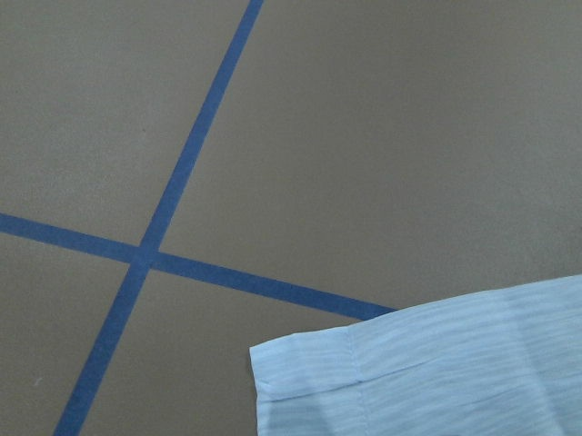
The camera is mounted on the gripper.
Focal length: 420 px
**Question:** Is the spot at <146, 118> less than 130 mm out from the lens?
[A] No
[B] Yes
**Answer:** A

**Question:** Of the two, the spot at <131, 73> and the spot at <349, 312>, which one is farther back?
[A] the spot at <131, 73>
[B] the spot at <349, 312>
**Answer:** A

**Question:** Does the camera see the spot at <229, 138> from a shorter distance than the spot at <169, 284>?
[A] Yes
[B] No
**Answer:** B

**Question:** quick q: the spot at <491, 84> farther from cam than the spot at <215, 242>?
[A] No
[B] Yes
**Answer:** B

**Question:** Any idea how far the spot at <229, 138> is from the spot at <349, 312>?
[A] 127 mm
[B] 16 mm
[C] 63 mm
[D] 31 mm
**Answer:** A

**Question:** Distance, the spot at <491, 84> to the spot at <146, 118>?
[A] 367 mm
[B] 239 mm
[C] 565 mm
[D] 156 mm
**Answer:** B

